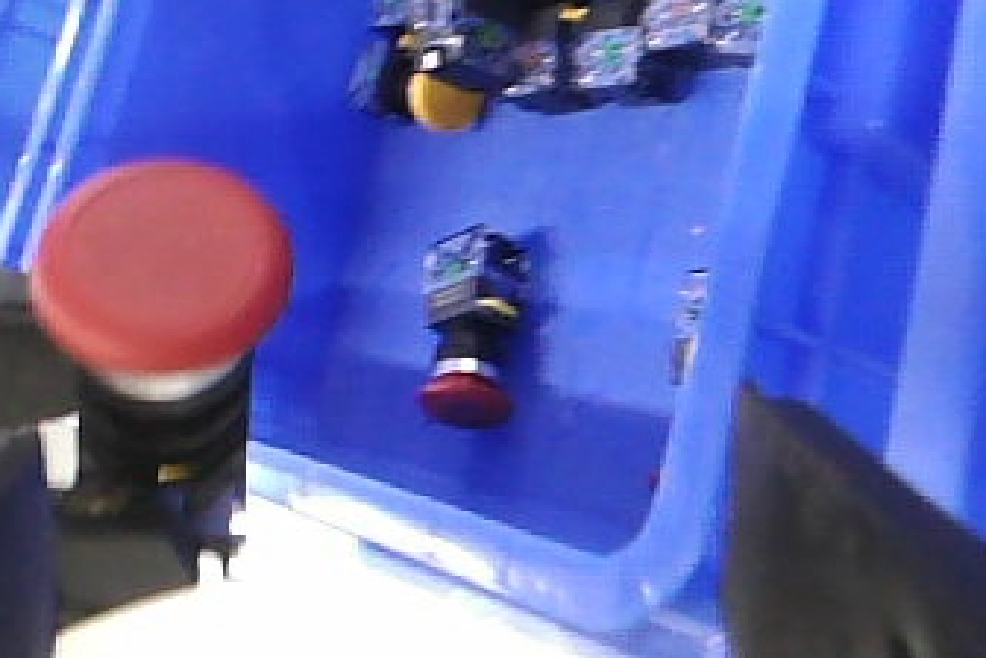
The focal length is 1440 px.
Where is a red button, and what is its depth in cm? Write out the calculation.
Pixel: (162, 274)
Edges: (36, 265), (291, 265)
Size in the image = 291 - 36 = 255 px
Actual size ≈ 3.7 cm
Depth = focal length × actual size / size in the image = 1440 × 3.7 / 255 = 20.9 cm
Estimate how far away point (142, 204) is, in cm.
21.6
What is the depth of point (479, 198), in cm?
65.6
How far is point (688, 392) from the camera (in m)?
0.296
